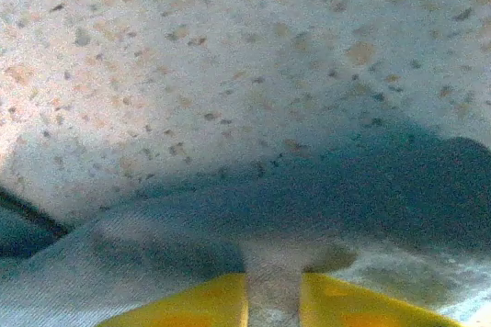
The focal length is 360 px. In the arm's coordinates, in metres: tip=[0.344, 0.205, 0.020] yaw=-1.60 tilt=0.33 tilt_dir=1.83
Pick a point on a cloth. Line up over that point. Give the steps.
Cloth: at (343, 219)
Going straight down, the gripper lands at: (273, 290)
Gap right in the image ≈ 0.015 m
Gap up in the image ≈ 0.029 m
Image right, in the arm's axes = (cos(yaw), sin(yaw)) = (cos(-1.60), sin(-1.60)) = (-0.029, -1.000)
Image up, in the arm's axes = (-sin(yaw), cos(yaw)) = (1.000, -0.029)
Move = gap right * image right + gap up * image up = 0.015 * (-0.029, -1.000) + 0.029 * (1.000, -0.029) = (0.029, -0.016) m
Goal = tip + move = (0.344, 0.205) + (0.029, -0.016) = (0.373, 0.189) m
Distance to move = sqrt(0.029^2 + (-0.016)^2) = 0.033 m
Lined up before the move (within 0.02 m)? 0.033 >= 0.02, so no
